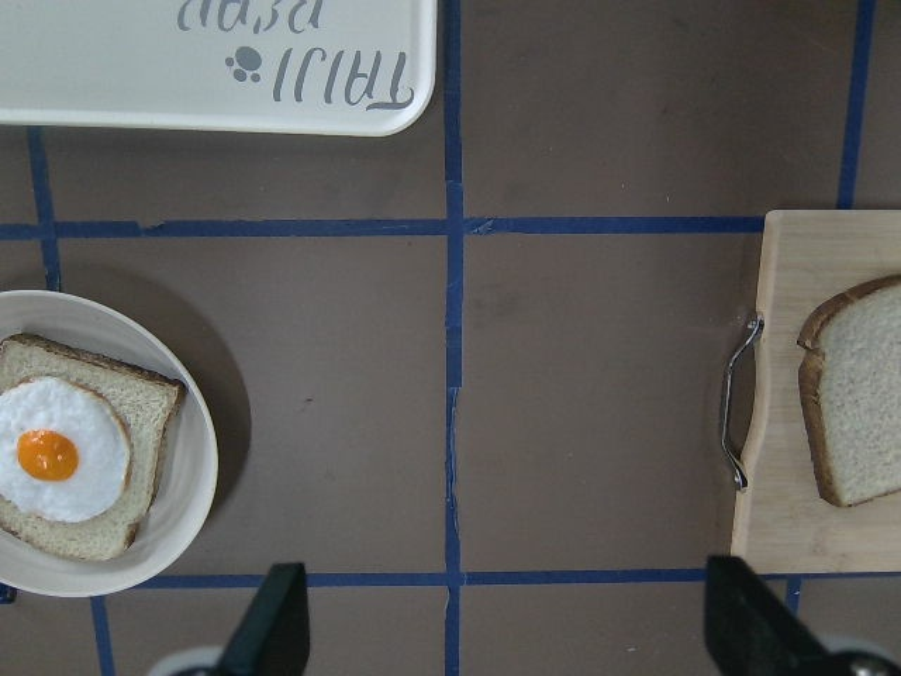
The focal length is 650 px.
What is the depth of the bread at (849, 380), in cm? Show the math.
Actual size ≈ 13.7 cm
Edge pixels: (849, 289), (849, 504)
Size in the image = 504 − 289 = 215 px
Distance from the camera = focal length × actual size ÷ size in the image = 650 × 13.7 ÷ 215 = 41.4 cm
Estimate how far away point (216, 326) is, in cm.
40.5
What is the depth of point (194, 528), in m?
0.405
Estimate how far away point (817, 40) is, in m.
0.373
